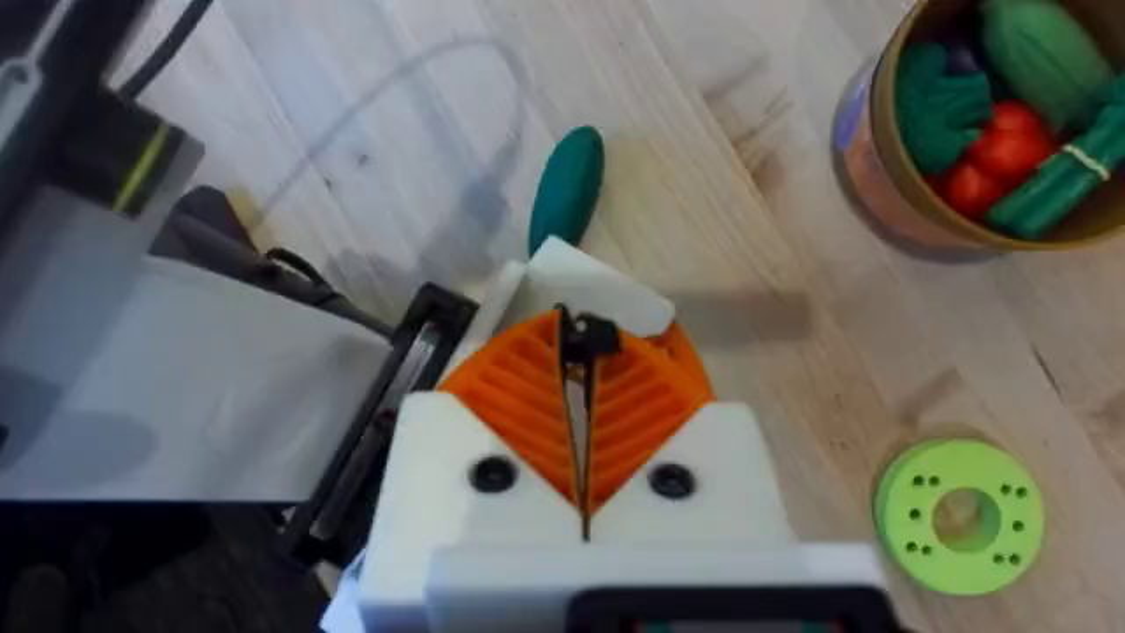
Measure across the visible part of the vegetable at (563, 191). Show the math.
Real size ≈ 3.6 cm
Opposite edges: (537, 185), (596, 200)
Size in pixels = √((596 - 537)² + (200 - 185)²) = 61 px
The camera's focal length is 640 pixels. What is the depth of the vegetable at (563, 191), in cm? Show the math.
Distance = focal length · real size / size in pixels = 640 · 3.6 / 61 = 37.8 cm
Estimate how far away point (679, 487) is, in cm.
13.8
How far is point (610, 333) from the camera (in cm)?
18.2
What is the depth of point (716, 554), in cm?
11.4
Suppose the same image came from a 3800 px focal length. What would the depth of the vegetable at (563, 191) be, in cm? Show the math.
Distance = focal length · real size / size in pixels = 3800 · 3.6 / 61 = 224.3 cm
